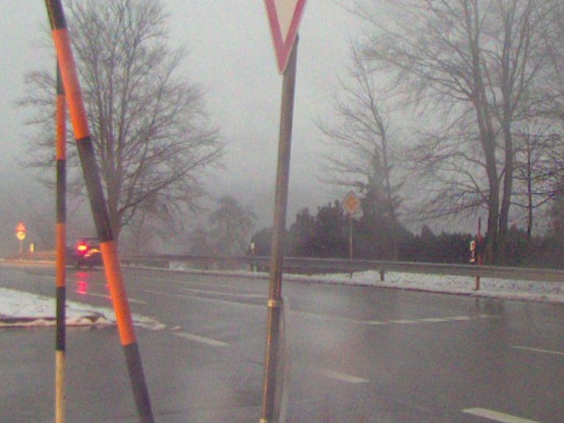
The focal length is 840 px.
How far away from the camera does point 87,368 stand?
28.1ft

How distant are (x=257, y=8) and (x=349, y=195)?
23.8 metres

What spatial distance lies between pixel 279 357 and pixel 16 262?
57.5m

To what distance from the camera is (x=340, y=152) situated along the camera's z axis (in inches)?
1090

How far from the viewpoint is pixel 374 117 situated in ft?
109

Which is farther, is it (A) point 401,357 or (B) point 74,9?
(A) point 401,357

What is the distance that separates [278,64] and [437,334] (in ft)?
27.7

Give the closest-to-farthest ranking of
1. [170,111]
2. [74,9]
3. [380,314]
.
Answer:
[74,9]
[380,314]
[170,111]

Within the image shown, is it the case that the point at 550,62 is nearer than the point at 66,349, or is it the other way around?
the point at 66,349

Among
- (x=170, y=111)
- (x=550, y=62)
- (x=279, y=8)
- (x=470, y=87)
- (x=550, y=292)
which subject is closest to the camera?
(x=279, y=8)

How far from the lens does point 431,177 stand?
3007 cm

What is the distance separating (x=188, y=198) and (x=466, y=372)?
1751 inches

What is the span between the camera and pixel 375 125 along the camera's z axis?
3345 centimetres

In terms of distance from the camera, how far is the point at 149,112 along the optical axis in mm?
47465

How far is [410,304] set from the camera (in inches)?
650

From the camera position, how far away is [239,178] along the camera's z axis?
13.0 ft

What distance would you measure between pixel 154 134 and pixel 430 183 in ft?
54.5

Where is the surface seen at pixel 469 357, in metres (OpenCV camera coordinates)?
(2.24, 1.67, 9.95)

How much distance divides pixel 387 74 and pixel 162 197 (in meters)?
25.1

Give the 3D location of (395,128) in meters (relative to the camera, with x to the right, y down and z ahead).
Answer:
(4.48, -3.12, 32.94)

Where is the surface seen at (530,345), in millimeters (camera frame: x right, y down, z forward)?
(3307, 1702, 11026)

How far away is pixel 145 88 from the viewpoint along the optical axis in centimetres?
4538

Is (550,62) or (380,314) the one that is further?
(550,62)
